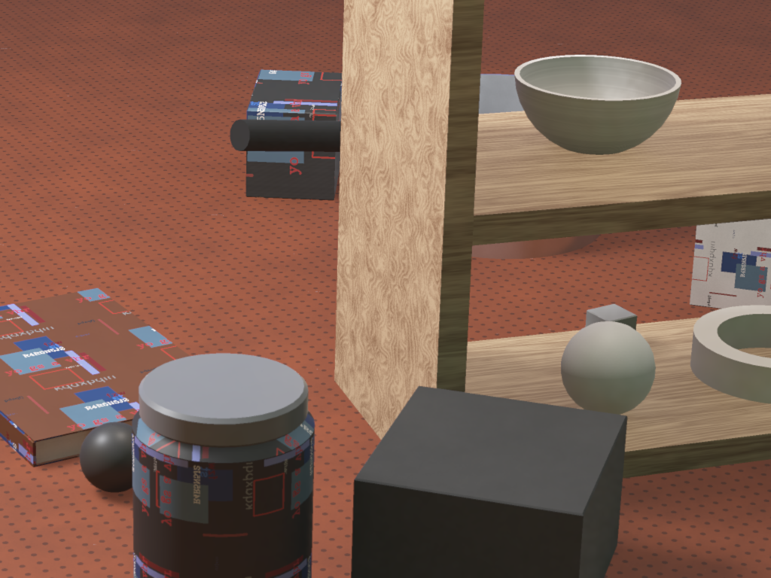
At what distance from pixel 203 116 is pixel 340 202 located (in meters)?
0.60

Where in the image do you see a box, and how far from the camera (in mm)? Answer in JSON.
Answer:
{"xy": [294, 104], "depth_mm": 1705}

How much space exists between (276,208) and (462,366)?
1.703 ft

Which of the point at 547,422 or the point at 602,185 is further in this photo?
the point at 602,185

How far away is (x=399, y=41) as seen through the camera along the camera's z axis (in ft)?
3.96

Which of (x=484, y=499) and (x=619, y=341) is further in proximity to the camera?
(x=619, y=341)

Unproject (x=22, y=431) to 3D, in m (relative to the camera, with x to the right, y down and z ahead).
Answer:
(-0.211, 0.083, 1.260)

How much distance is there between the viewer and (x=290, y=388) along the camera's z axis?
1027 millimetres

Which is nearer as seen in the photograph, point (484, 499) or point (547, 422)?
point (484, 499)

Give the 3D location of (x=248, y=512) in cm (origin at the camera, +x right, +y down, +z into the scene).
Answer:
(-6.4, 10.4, 100.8)

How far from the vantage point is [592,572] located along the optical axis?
1.10 meters

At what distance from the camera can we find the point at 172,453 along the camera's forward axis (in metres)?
1.00

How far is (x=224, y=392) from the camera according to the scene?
1021 millimetres

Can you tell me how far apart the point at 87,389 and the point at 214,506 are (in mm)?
331

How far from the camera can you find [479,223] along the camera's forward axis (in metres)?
1.17

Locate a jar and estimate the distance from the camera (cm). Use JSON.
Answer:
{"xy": [223, 470], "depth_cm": 99.7}

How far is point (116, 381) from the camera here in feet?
4.36

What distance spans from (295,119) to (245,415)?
0.72 metres

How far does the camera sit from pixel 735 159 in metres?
1.28
